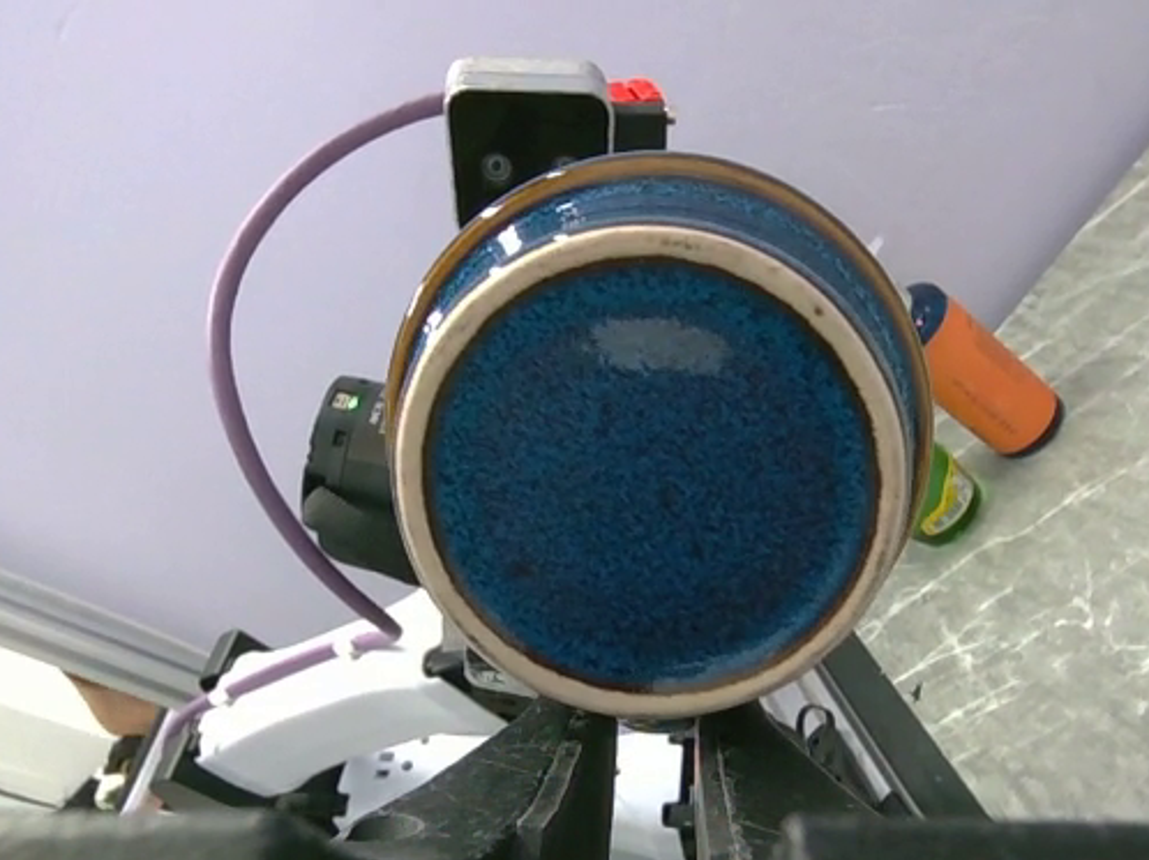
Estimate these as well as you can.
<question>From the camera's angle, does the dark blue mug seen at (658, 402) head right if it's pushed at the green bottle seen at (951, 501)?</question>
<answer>Yes.</answer>
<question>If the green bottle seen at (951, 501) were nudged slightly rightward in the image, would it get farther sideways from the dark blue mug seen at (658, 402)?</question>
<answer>Yes.</answer>
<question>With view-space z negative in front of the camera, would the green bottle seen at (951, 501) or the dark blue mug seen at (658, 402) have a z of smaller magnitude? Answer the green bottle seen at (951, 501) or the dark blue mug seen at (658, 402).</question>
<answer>The dark blue mug.</answer>
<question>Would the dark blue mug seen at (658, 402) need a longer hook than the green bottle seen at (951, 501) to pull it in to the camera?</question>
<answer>No.</answer>
